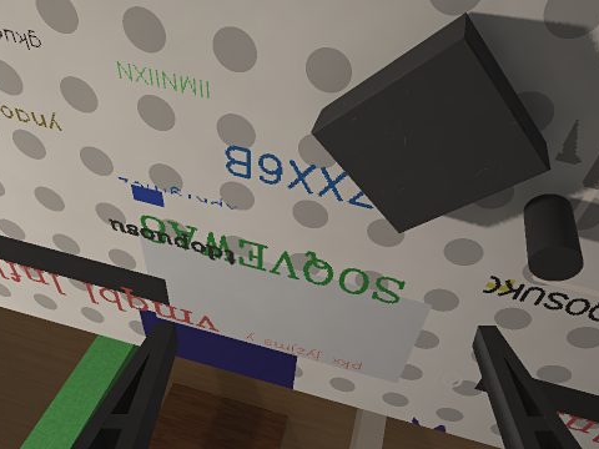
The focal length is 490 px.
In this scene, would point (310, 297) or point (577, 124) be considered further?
point (310, 297)

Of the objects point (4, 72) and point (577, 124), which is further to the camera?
point (4, 72)

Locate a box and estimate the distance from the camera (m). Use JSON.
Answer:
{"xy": [433, 130], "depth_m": 0.171}

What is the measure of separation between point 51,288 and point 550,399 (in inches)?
13.61

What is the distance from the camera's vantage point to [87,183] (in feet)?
0.895

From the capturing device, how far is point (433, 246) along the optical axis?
234 mm

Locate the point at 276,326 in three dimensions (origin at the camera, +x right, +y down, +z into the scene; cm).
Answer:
(-1.5, 6.6, 31.7)

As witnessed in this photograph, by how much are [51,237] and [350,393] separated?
0.744 feet

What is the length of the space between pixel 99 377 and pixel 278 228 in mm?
1222

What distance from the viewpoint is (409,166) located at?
18.4cm

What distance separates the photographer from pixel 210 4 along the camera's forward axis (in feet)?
0.606

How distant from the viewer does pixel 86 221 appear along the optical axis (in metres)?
0.296

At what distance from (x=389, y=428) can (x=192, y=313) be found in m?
2.182

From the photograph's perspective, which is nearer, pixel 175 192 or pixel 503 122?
pixel 503 122

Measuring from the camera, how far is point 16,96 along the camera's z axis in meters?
0.243

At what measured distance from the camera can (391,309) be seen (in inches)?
10.83

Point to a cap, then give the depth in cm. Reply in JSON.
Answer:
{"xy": [552, 238], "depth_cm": 17.8}

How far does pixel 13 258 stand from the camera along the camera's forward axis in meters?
0.347

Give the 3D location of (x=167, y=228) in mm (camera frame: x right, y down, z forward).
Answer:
(-74, 3, 280)
